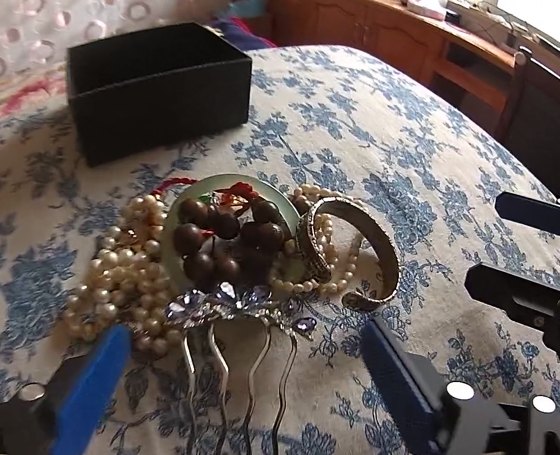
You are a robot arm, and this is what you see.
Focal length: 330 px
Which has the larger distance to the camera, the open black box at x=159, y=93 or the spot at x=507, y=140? the spot at x=507, y=140
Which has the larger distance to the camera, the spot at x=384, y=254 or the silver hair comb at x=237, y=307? the spot at x=384, y=254
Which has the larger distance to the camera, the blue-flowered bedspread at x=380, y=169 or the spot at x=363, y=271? the blue-flowered bedspread at x=380, y=169
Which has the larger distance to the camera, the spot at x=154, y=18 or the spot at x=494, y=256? the spot at x=154, y=18
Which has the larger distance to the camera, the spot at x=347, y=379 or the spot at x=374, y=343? the spot at x=347, y=379
